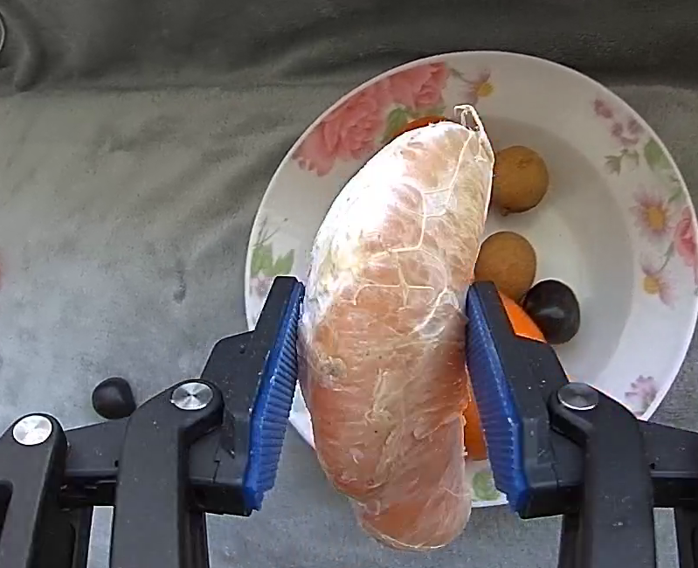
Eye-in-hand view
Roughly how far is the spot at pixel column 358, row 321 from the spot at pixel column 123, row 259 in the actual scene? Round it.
It's about 24 centimetres.
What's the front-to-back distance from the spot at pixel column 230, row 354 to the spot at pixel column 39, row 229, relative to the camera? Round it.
By about 23 centimetres.
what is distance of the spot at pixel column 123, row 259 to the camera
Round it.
About 29 centimetres from the camera.
